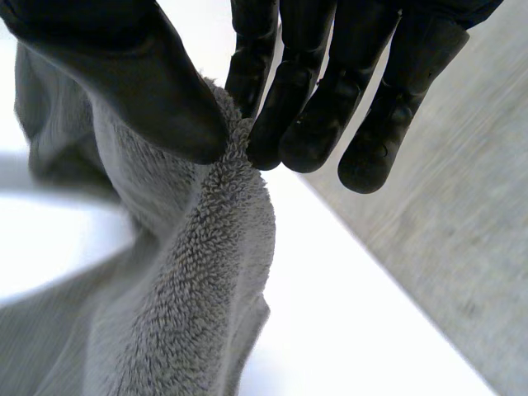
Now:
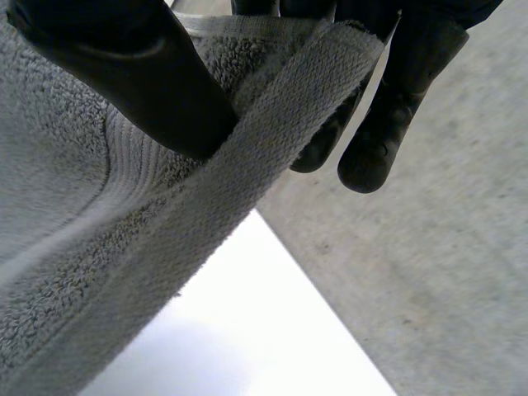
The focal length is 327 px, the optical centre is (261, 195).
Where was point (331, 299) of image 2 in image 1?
[487, 374]
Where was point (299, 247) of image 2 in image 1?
[435, 307]
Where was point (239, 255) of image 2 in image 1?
[372, 323]
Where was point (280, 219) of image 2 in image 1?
[408, 273]
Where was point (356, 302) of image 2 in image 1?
out of view
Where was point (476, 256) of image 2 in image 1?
out of view
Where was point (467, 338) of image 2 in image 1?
out of view
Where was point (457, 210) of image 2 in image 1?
out of view
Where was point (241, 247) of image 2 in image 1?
[372, 313]
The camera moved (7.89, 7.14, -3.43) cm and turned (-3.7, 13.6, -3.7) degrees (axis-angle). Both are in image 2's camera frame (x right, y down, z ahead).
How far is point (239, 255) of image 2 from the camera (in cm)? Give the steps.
In image 1: (372, 323)
Lens distortion: small
Corrected for the turn = (372, 323) rotated by (3.7, -13.6, 3.7) degrees = (282, 298)
Parallax in x = 282 - 239 = 43 px
Pixels from centre = 282 - 261 = 21 px
Depth = (focal length · move right - pixels from centre · move ahead) / parallax = (327 · 7.89 - 21 · (-3.43)) / 43 = (2580.03 - (-72.03)) / 43 = 2652.06 / 43 = 61.7 cm
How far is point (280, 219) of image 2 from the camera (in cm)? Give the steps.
In image 1: (408, 273)
Lens distortion: small
Corrected for the turn = (408, 273) rotated by (3.7, -13.6, 3.7) degrees = (317, 252)
Parallax in x = 317 - 280 = 37 px
Pixels from centre = 317 - 261 = 56 px
Depth = (focal length · move right - pixels from centre · move ahead) / parallax = (327 · 7.89 - 56 · (-3.43)) / 37 = (2580.03 - (-192.08)) / 37 = 2772.11 / 37 = 74.9 cm
